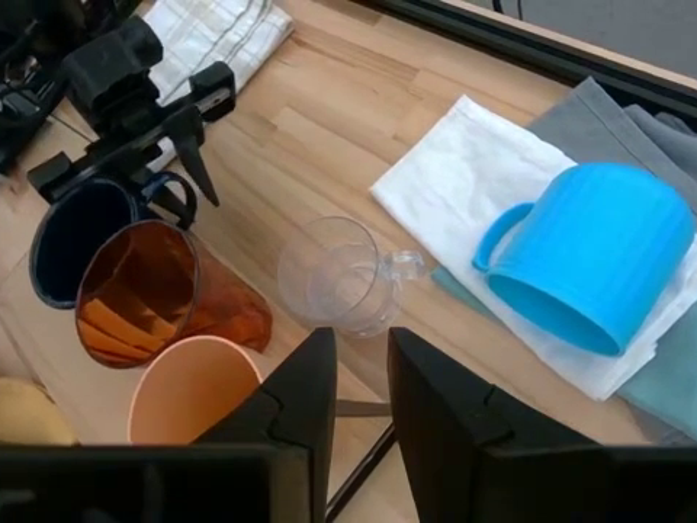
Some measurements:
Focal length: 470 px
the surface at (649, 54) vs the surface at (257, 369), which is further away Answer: The surface at (649, 54) lies farther out.
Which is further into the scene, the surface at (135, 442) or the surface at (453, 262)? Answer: The surface at (453, 262) lies farther out.
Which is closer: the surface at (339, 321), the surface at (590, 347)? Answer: The surface at (590, 347), by the look of it.
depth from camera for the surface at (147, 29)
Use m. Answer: The camera is 0.326 m from the surface at (147, 29).
